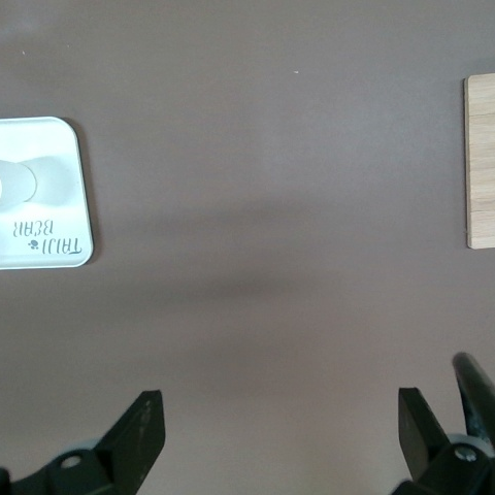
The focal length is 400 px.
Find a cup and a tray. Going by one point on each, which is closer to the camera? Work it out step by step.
Cup: pixel (5, 185), depth ≈ 52.1 cm
Tray: pixel (47, 243), depth ≈ 60.6 cm
Compare the depths: 52.1 < 60.6
Answer: cup
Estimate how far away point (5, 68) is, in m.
0.557
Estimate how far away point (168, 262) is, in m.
0.610
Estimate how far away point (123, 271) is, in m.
0.615
